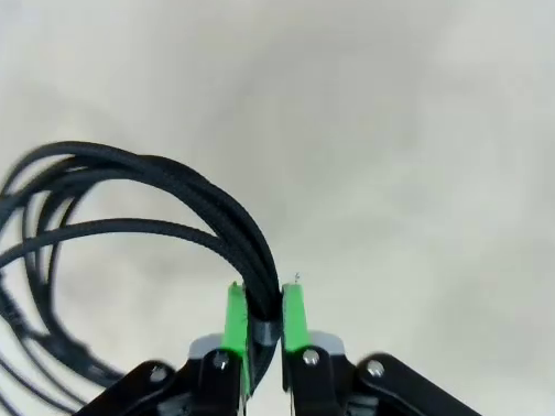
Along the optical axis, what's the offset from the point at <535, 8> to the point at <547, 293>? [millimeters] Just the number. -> 53
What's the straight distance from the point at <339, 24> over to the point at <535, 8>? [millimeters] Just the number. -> 148
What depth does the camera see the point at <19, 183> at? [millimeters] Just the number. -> 235
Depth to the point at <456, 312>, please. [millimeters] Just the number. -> 266
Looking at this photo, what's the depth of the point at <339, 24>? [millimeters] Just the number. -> 217
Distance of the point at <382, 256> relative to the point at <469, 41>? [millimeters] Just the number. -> 152
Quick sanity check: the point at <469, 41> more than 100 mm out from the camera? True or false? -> true
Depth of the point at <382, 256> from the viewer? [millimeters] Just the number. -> 254
